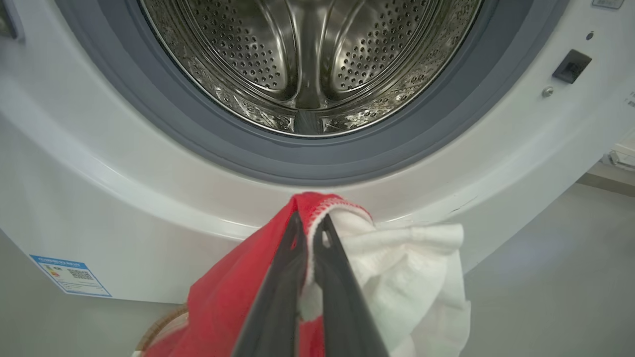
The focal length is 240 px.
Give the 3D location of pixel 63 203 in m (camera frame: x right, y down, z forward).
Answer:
(-0.217, 0.026, 0.198)

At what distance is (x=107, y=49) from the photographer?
0.464 feet

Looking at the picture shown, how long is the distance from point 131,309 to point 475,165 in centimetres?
49.9

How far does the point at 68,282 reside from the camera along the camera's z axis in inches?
11.60

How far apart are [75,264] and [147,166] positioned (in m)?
0.182

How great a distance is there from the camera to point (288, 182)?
0.234 meters

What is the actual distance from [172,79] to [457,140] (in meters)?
0.247

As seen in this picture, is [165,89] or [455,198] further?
[455,198]

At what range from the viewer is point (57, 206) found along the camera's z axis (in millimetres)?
200

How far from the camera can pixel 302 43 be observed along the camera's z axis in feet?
1.411

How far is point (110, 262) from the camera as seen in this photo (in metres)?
0.268

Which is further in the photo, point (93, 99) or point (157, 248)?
point (157, 248)

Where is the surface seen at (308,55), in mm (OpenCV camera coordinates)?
(-15, -214, 440)

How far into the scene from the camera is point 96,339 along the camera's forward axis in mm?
318

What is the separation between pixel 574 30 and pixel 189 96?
0.291 meters

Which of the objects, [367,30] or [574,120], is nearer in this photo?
[574,120]

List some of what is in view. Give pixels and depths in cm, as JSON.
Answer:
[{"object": "blue label", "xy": [69, 275], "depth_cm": 28.3}]

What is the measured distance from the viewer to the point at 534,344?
475 mm
